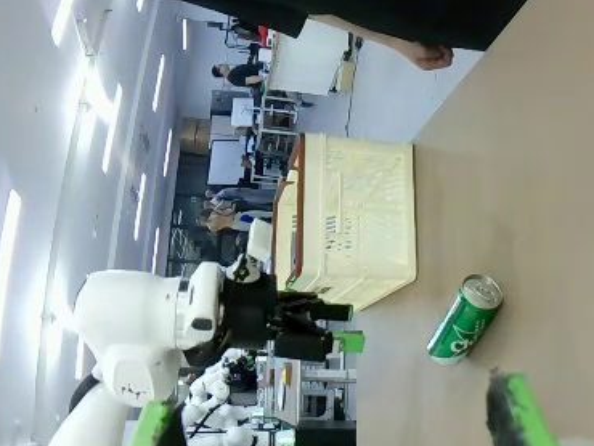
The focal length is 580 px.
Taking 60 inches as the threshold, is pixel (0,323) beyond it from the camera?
Yes
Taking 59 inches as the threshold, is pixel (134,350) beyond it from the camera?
No
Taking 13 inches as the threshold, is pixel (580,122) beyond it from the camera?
Yes
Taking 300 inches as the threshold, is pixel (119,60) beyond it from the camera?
No
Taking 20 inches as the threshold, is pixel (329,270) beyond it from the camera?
Yes
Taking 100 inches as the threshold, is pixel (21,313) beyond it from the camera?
Yes
